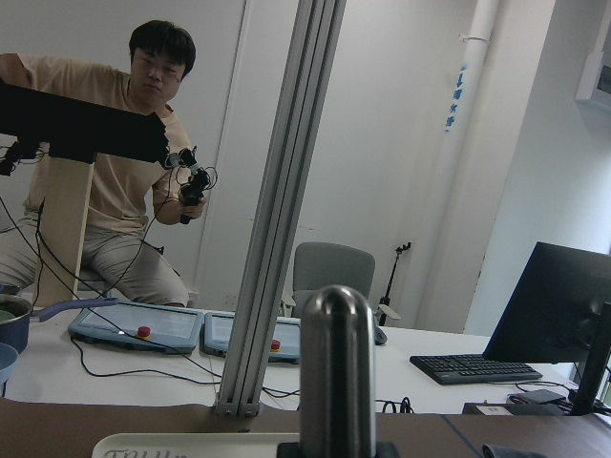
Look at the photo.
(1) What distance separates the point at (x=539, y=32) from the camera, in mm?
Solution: ~2202 millimeters
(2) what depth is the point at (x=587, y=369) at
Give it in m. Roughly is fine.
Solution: ~1.13 meters
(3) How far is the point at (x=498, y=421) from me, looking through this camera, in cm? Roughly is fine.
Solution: ~87 centimeters
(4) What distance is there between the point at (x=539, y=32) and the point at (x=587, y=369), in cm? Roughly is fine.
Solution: ~177 centimeters
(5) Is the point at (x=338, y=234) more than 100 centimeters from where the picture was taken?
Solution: yes
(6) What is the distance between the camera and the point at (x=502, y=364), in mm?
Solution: ~1433 millimeters
